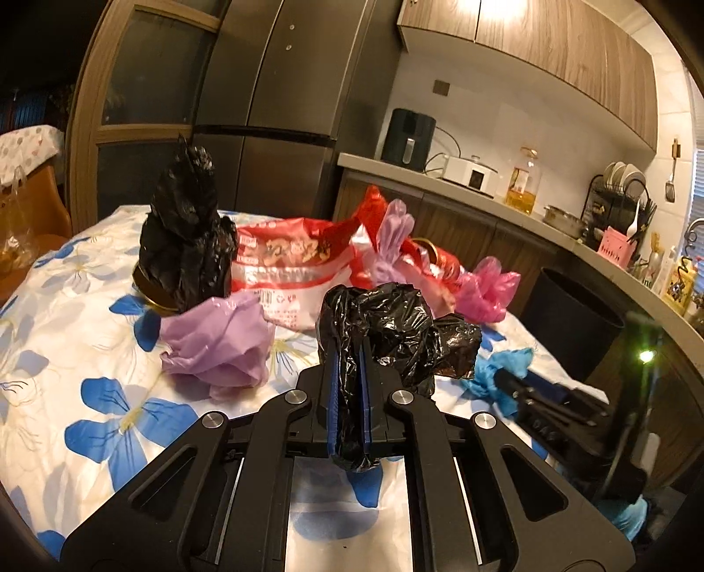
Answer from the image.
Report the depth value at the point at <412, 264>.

About 250 mm

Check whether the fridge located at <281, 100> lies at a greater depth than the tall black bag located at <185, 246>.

Yes

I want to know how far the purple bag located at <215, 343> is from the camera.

About 122 mm

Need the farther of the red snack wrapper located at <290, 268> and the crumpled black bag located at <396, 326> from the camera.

The red snack wrapper

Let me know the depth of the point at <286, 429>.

About 65 mm

